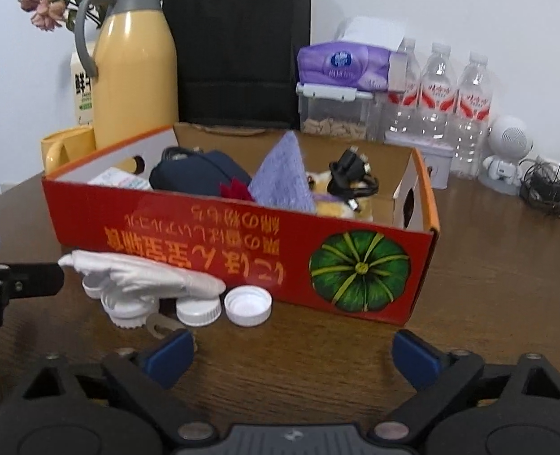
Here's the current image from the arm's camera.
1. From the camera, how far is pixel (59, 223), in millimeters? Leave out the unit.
266
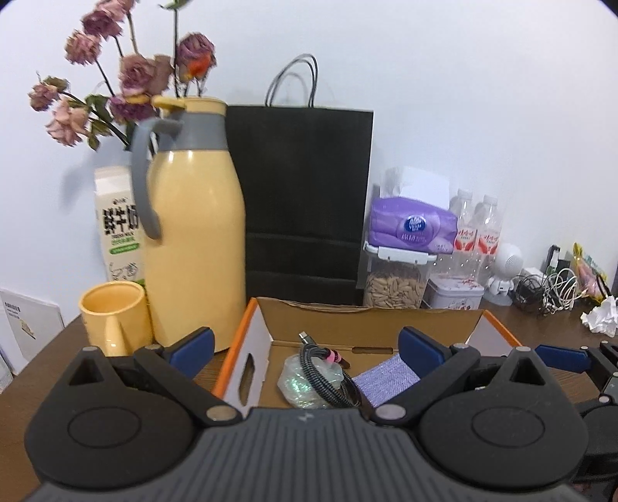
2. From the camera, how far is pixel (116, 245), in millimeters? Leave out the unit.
372
